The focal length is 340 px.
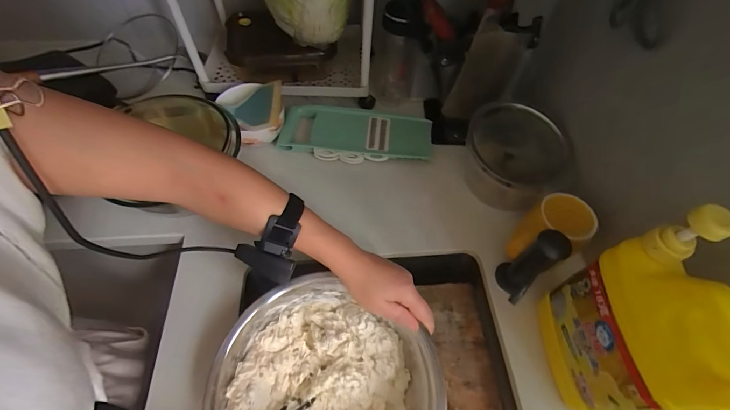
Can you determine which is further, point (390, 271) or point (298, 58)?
point (298, 58)

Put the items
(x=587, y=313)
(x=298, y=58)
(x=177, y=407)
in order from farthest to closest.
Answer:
(x=298, y=58)
(x=177, y=407)
(x=587, y=313)

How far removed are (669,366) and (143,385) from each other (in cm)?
56.6

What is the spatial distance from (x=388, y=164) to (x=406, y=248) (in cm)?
15.7

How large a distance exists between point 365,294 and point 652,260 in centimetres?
27.6

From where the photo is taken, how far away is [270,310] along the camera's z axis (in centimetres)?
42.2

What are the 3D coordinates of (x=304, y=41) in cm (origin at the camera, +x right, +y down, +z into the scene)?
(-10.1, -27.3, 56.8)

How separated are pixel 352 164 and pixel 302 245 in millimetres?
238

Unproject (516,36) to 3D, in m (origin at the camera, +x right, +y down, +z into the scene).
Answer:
(0.216, -0.240, 0.486)

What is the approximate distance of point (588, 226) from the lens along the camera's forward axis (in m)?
0.43

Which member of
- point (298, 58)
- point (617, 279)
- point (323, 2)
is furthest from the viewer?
point (298, 58)

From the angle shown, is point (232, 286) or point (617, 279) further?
point (232, 286)

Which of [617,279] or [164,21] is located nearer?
[617,279]

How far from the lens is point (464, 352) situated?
485 millimetres

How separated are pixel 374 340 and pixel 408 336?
45 mm

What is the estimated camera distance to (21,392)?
0.630ft

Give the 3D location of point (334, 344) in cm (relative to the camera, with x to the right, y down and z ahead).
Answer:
(-3.7, 16.8, 41.0)

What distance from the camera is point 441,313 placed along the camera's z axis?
1.673 feet

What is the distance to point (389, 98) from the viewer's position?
2.206 feet

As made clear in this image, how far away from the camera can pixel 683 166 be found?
1.399 ft

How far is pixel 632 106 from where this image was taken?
448 millimetres

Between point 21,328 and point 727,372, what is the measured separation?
477 mm

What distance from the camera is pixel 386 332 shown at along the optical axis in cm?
44.8
